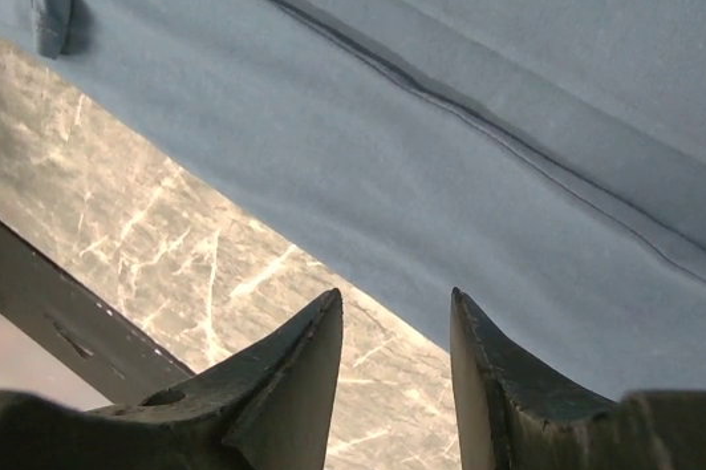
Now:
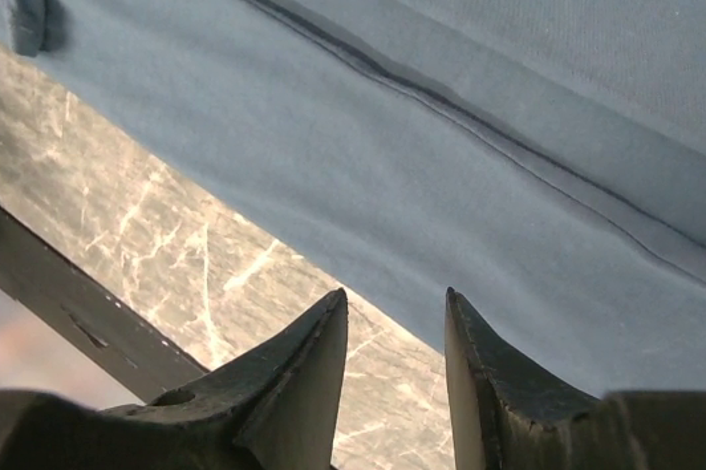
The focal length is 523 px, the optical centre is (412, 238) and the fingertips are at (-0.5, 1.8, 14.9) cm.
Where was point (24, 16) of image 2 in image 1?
[51, 19]
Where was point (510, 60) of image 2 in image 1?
[544, 81]
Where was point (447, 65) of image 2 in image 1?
[483, 84]
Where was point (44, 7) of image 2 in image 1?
[70, 11]
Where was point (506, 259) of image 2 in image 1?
[527, 265]
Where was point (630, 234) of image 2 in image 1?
[649, 242]
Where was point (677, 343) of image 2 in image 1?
[685, 344]
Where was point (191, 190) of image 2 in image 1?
[205, 196]
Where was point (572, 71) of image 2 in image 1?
[603, 93]
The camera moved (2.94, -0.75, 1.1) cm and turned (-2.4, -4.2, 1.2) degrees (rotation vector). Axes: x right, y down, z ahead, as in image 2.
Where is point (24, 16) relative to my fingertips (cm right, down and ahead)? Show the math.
In image 1: (51, 19)
Lens distortion: small
Without the rotation = (51, 19) rotated by (2.4, 4.2, -1.2) degrees = (95, 11)
Parallax in x = 95 - 24 = 71 px
Pixels from centre = 95 - 412 = -317 px
Depth = (focal length × move right - pixels from centre × move ahead) / parallax = (523 × 2.94 - (-317) × 1.1) / 71 = (1537.62 - (-348.7)) / 71 = 1886.32 / 71 = 26.6 cm
Right of the camera ≈ -20.0 cm
Down from the camera ≈ -11.5 cm
Offset = (right, down, depth) - fingertips = (-20.0, -11.5, 26.6) - (-0.5, 1.8, 14.9) = (-19.5, -13.3, 11.7) cm
Between the fingers? no
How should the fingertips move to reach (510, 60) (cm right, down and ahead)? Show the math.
In image 1: (544, 81)
Lens distortion: small
Without the rotation = (544, 81) rotated by (2.4, 4.2, -1.2) degrees = (584, 50)
Parallax in x = 584 - 510 = 74 px
Pixels from centre = 584 - 412 = 172 px
Depth = (focal length × move right - pixels from centre × move ahead) / parallax = (523 × 2.94 - 172 × 1.1) / 74 = (1537.62 - 189.2) / 74 = 1348.42 / 74 = 18.2 cm
Right of the camera = (x - centre x) × depth / focal length = (510 - 412) × 18.2 / 523 = 3.4 cm
Down from the camera = (y - centre y) × depth / focal length = (60 - 238) × 18.2 / 523 = -6.2 cm
Offset = (right, down, depth) - fingertips = (3.4, -6.2, 18.2) - (-0.5, 1.8, 14.9) = (3.9, -8.0, 3.3) cm
Between the fingers? no
